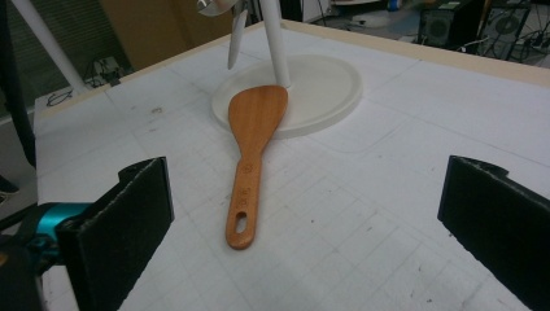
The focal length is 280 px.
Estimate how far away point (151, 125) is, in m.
0.399
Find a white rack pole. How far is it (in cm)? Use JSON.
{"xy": [33, 18], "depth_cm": 180.4}
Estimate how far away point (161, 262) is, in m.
0.225
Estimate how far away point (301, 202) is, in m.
0.246
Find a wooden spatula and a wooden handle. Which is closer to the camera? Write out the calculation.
Wooden spatula: pixel (258, 104), depth: about 34.5 cm
Wooden handle: pixel (239, 227), depth: about 23.4 cm
Comparison: 23.4 < 34.5
Answer: wooden handle
